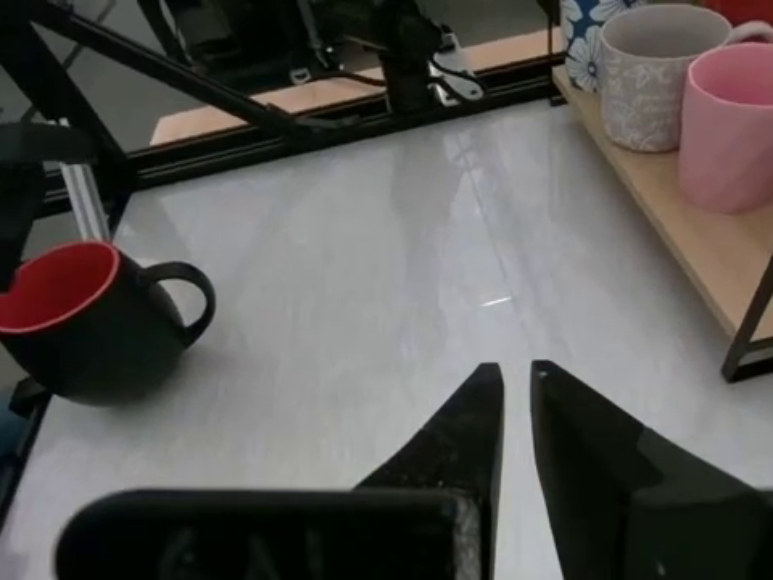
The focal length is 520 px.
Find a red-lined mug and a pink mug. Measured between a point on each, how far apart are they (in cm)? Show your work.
Red-lined mug: pixel (89, 327), depth ≈ 33.7 cm
Pink mug: pixel (757, 82), depth ≈ 37.7 cm
Gap across the image ≈ 49.2 cm
Depth gap = 37.7 - 33.7 = 4.0 cm
Total distance = √(gap across the image² + depth gap²) = √(49.2² + 4.0²) = 49.4 cm
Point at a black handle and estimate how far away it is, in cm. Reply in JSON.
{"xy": [174, 271], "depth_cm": 37.8}
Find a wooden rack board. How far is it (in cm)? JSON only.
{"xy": [722, 244], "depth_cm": 38.1}
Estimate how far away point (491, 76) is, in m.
0.64
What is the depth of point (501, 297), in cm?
43.2
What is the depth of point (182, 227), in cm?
55.1
